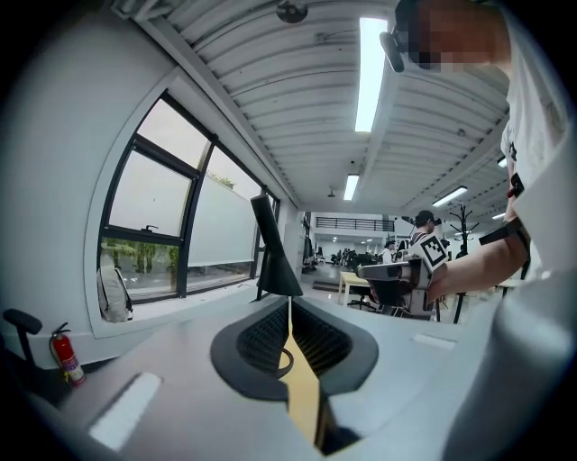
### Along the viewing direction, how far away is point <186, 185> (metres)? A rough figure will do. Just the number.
1.3

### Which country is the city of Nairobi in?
Nairobi is in Kenya.

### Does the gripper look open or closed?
I can't tell for sure.

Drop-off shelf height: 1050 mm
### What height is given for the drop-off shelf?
The drop-off shelf height is given as 1050 mm.

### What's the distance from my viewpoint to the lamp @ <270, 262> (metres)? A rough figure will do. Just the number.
0.3

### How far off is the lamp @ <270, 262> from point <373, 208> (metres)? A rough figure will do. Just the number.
4.7

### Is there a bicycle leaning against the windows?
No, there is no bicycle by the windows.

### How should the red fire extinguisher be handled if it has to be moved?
Keep it upright and lift it by its carrying handle, taking care not to pull the pin or squeeze the lever.

